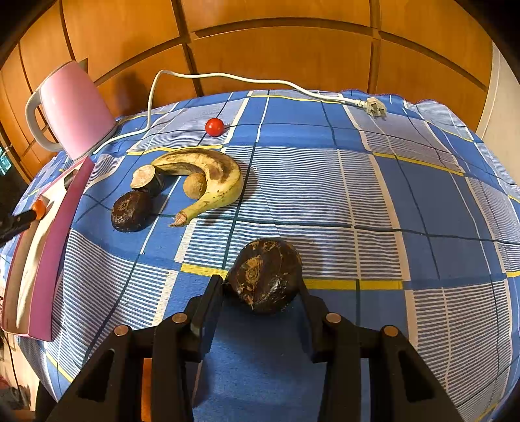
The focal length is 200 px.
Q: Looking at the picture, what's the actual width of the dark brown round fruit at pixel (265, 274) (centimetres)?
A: 4.0 cm.
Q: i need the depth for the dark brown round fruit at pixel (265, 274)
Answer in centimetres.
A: 10.1 cm.
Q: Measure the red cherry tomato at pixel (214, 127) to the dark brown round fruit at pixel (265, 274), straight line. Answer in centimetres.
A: 21.3 cm.
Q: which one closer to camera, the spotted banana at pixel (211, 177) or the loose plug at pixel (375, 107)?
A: The spotted banana.
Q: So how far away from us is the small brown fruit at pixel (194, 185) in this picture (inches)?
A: 6.6 in.
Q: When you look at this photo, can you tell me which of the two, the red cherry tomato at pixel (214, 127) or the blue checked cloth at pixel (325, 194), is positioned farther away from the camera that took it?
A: The red cherry tomato.
